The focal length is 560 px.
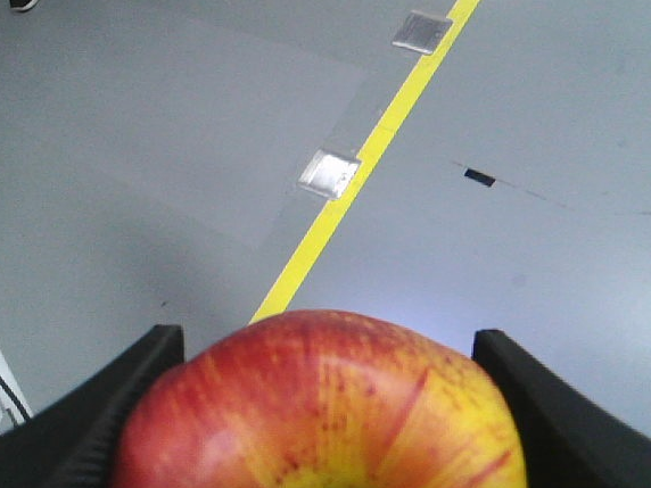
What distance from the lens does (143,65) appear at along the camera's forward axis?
1.668 meters

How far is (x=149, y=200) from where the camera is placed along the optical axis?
4.671 feet

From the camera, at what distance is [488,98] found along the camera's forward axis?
128.6 cm

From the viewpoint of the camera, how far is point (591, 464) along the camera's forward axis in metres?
0.077

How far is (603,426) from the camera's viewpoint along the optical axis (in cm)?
8.8

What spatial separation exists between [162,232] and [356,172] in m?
0.494

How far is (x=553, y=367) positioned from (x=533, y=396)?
3.390ft

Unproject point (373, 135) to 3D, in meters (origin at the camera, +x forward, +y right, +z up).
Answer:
(1.321, 0.114, 0.257)

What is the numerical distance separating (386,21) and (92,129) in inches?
34.36

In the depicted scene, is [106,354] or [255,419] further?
[106,354]

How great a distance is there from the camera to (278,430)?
8.9 cm

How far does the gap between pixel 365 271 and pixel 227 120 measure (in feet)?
1.959

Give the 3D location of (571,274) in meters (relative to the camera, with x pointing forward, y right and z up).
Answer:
(1.061, 0.462, -0.057)

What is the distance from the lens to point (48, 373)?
4.203 ft

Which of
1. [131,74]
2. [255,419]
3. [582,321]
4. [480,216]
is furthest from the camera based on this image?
[131,74]

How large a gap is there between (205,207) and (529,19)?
910mm

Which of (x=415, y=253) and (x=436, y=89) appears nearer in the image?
(x=415, y=253)

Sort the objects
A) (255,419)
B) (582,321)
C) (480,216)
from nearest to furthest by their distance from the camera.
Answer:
1. (255,419)
2. (582,321)
3. (480,216)

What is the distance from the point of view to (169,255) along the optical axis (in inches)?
52.44

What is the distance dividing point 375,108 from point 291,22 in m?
0.427

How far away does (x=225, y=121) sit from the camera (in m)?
1.474

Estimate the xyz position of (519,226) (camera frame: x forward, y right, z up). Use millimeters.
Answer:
(1128, 389, 35)

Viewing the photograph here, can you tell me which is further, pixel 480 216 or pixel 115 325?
pixel 115 325
